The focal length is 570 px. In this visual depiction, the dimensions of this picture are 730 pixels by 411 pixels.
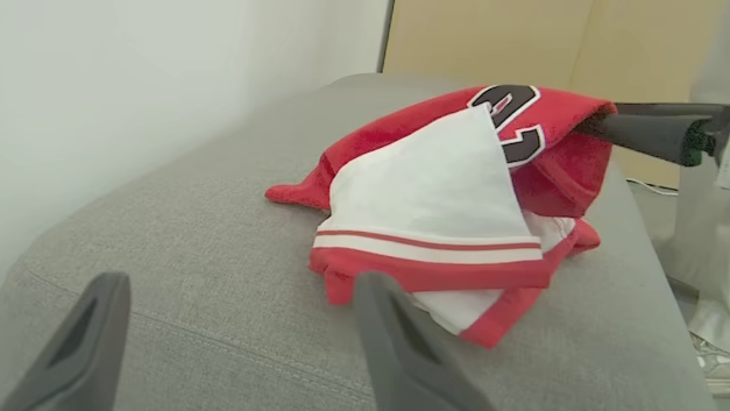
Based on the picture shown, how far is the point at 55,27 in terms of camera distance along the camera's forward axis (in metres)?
0.488

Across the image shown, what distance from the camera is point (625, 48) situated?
1.444m

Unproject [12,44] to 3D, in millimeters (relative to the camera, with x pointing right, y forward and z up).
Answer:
(-307, 447, 142)

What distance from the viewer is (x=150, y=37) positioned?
0.631m

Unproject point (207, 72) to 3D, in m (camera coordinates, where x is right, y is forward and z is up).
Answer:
(-0.222, 0.779, 0.189)

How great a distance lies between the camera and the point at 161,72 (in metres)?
0.674

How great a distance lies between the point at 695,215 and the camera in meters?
0.993

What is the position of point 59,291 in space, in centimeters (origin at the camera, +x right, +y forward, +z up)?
(-22.2, 38.0, -6.4)

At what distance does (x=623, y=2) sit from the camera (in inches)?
55.79

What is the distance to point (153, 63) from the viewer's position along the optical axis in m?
0.651

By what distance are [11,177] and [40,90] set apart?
8.9 cm

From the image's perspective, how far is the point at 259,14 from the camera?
0.874 m

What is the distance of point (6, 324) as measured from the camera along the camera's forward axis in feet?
1.273
